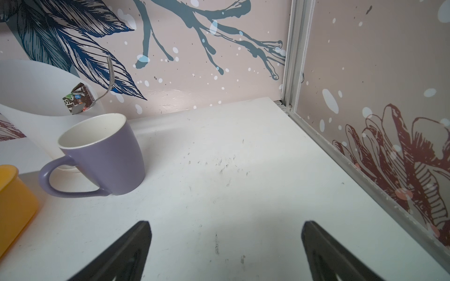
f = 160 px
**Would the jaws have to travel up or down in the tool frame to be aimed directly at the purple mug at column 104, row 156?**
Down.

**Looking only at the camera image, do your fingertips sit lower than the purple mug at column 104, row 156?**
Yes.

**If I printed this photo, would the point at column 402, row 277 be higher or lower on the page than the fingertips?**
Lower.

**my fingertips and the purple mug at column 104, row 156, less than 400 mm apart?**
Yes.

